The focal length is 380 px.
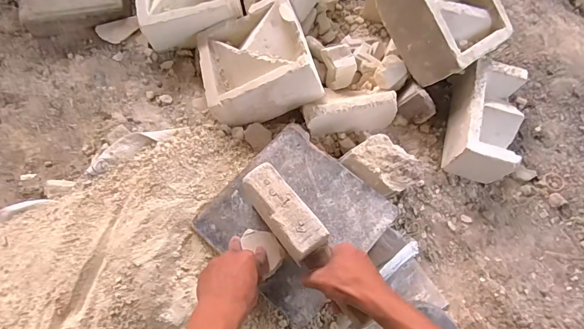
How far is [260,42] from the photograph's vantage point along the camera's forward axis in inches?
27.78

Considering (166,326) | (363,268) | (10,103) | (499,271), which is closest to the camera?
(363,268)

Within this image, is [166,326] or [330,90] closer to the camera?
[166,326]

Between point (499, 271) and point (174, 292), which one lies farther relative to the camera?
point (499, 271)

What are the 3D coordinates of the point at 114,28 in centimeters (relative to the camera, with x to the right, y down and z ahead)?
(-37.2, -28.3, 79.8)

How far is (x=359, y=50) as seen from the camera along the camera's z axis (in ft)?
2.564

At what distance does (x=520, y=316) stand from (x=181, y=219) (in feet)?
1.899

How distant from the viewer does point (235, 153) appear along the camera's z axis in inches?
27.20

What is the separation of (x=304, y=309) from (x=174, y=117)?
0.436 meters

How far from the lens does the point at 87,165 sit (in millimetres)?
703

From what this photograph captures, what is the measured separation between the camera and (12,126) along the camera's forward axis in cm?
73.0

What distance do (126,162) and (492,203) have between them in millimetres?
680

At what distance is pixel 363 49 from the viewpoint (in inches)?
31.05

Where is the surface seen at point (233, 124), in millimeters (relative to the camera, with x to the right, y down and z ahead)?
(-110, -75, 707)

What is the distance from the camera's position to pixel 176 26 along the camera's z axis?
74.2 cm

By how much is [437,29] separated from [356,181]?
0.968ft

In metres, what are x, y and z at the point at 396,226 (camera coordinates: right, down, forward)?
(0.190, 0.112, 0.685)

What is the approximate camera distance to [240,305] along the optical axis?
1.346ft

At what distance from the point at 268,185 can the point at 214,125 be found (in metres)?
0.259

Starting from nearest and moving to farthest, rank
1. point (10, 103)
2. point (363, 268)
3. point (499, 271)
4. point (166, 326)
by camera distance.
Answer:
point (363, 268), point (166, 326), point (499, 271), point (10, 103)

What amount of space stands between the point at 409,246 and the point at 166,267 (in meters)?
0.393

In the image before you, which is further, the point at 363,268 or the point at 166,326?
the point at 166,326

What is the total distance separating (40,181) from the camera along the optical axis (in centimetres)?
69.4
